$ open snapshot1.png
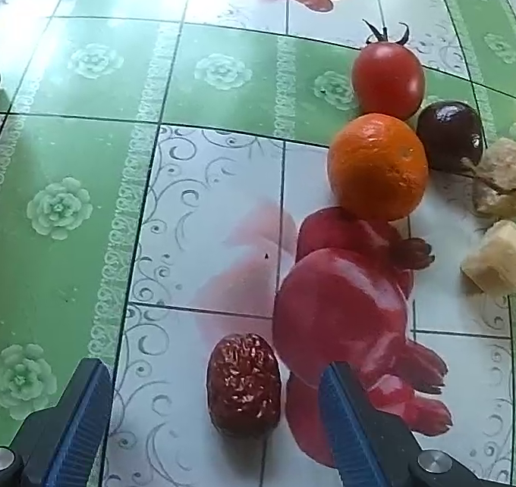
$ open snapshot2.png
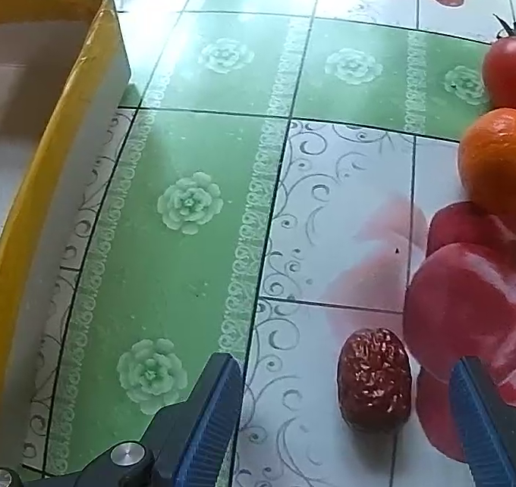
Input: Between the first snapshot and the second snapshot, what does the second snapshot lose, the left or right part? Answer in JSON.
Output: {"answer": "right"}
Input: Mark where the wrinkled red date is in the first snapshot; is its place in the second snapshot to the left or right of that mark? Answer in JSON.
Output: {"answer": "right"}
